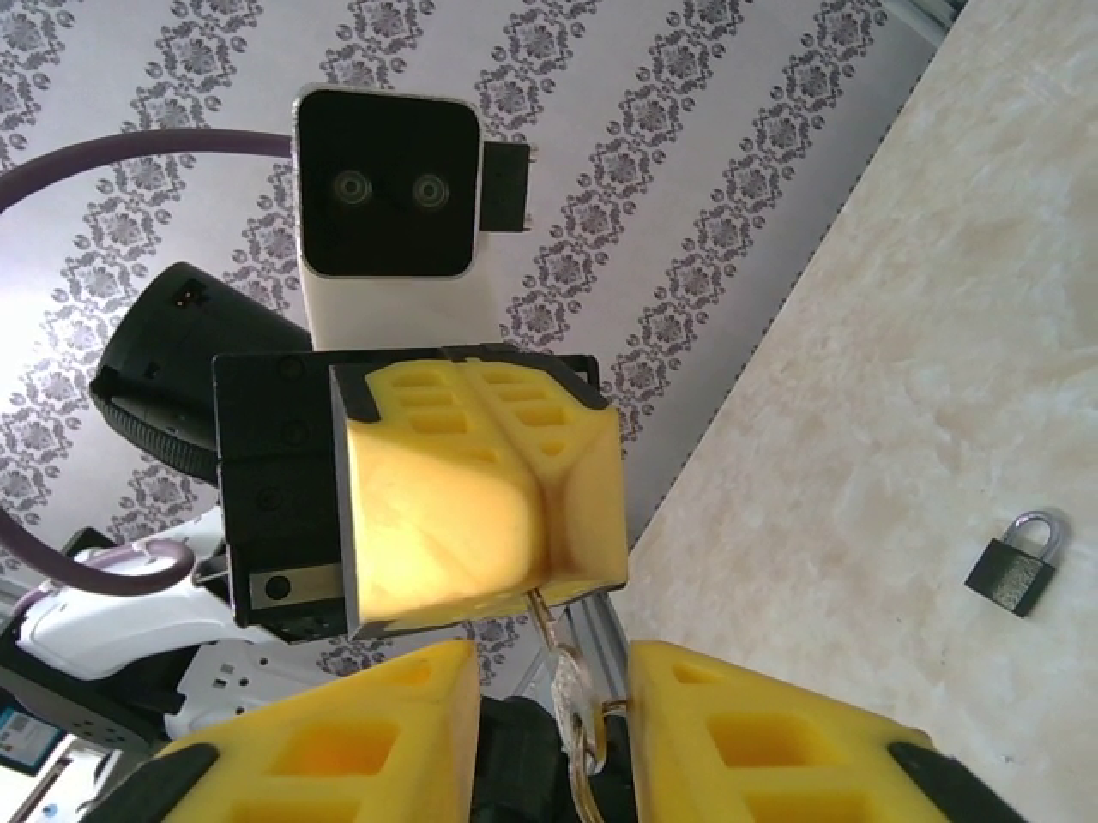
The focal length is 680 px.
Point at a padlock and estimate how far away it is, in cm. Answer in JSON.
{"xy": [1007, 575], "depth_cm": 32.6}
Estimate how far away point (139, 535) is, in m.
0.730
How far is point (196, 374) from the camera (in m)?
0.214
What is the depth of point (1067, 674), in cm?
29.0
